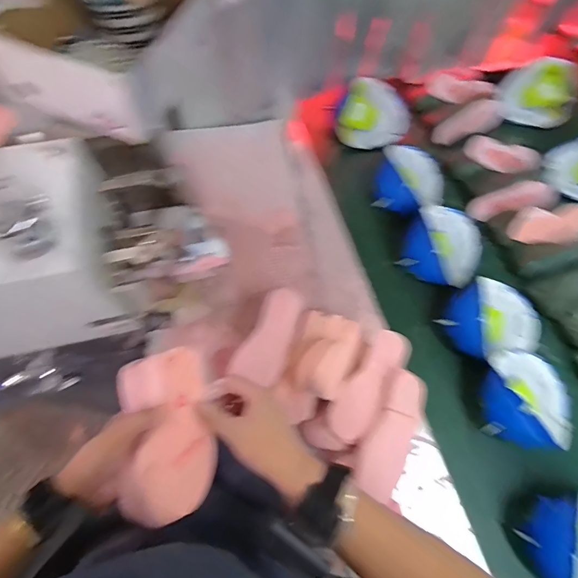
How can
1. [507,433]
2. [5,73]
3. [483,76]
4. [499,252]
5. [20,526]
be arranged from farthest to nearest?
[483,76], [499,252], [507,433], [5,73], [20,526]

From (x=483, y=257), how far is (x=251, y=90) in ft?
1.803

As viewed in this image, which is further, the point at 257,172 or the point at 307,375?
the point at 257,172

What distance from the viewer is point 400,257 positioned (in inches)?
27.31

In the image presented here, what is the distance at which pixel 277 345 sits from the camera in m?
0.548

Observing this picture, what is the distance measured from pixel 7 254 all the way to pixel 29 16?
29.3 cm

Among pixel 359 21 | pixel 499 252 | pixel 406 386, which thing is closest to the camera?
pixel 406 386

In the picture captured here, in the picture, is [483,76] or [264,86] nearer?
[264,86]

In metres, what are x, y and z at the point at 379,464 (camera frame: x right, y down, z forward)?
(0.115, 0.225, 0.499)

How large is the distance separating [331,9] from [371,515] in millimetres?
741

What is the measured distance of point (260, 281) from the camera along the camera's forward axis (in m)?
0.647

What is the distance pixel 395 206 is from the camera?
2.392ft

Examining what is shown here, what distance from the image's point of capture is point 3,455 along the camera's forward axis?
1.143 m

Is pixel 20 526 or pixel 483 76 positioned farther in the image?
pixel 483 76

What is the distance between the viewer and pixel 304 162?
758 mm

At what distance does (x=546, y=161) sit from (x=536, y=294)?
1.038 feet

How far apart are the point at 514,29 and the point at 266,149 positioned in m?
0.600

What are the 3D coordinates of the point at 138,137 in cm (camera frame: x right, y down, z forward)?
(-18.0, -18.0, 44.2)

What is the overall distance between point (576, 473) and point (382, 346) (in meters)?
0.370

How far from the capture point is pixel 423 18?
691 millimetres

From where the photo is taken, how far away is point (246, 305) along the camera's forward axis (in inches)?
25.22

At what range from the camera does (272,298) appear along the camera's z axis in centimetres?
56.7

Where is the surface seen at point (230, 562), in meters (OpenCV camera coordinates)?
(-0.054, 0.250, 0.353)
